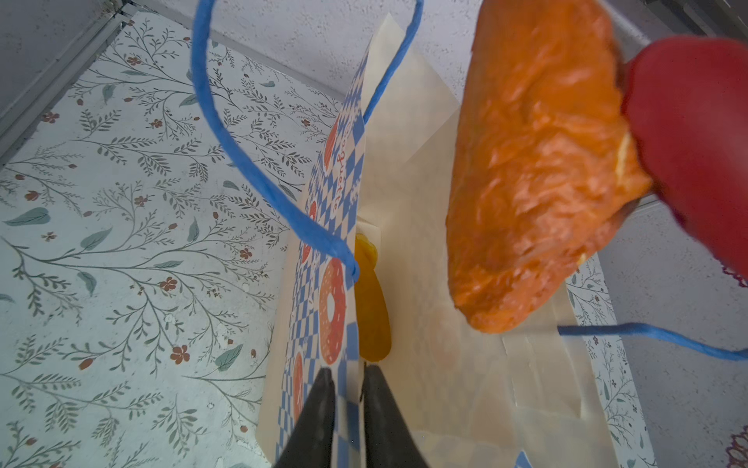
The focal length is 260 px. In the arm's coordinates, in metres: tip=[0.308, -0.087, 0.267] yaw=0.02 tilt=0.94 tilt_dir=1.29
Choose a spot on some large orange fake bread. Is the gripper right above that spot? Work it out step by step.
Large orange fake bread: pixel (538, 170)
Spot straight below the gripper: (349, 383)
Error right in the picture ≈ 0.044 m
Error up in the picture ≈ 0.060 m
Picture right, in the arm's axes = (cos(yaw), sin(yaw)) = (cos(0.02), sin(0.02)) = (1.000, 0.020)
Picture up, in the arm's axes = (-sin(yaw), cos(yaw)) = (-0.020, 1.000)
Move = error right × picture right + error up × picture up = 0.044 × (1.000, 0.020) + 0.060 × (-0.020, 1.000) = (0.043, 0.061) m
Goal = tip + move = (0.308, -0.087) + (0.043, 0.061) = (0.351, -0.026) m
Distance to move = √(0.043² + 0.061²) = 0.075 m
Lined up (within 0.02 m)? 0.075 ≥ 0.02, so no
